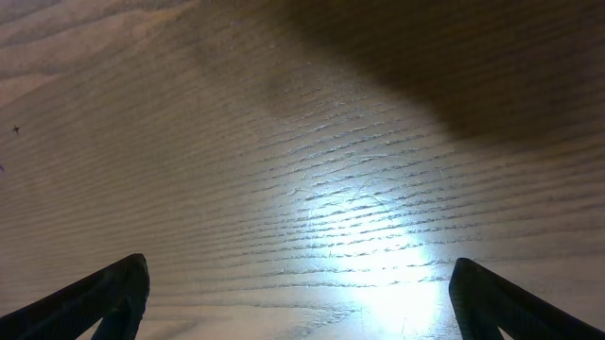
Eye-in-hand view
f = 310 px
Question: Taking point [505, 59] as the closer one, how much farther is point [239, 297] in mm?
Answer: Roughly 73 mm.

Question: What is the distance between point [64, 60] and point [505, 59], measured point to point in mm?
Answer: They're about 228 mm apart.

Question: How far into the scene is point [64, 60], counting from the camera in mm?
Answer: Around 178 mm.

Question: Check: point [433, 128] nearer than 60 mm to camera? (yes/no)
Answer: No

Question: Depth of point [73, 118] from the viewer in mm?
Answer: About 189 mm from the camera.

